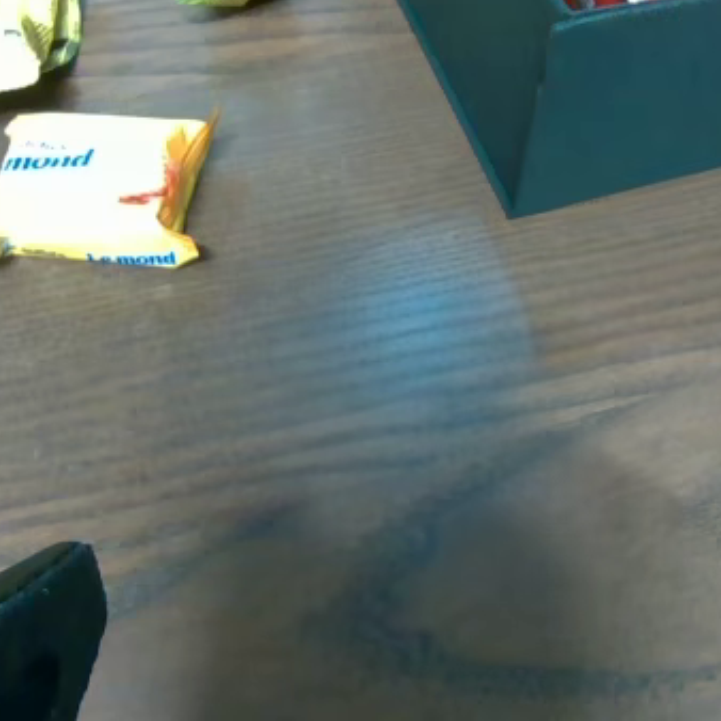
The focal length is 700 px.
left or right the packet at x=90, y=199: Left
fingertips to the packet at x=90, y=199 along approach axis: 141 millimetres
